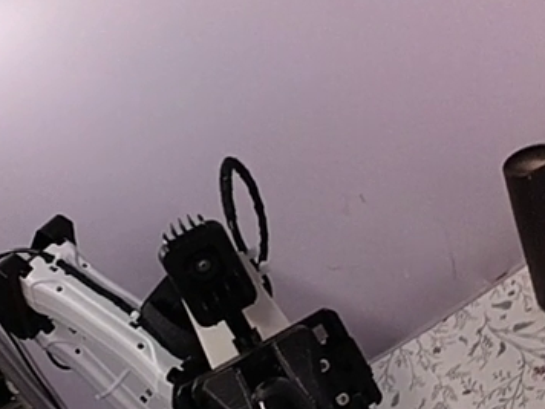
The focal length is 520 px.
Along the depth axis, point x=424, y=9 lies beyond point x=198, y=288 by 427 millimetres.
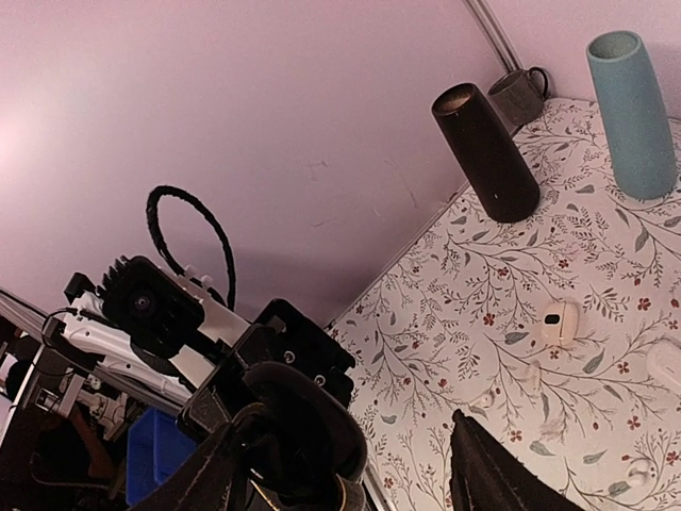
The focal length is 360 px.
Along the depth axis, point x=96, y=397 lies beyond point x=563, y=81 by 485 millimetres.
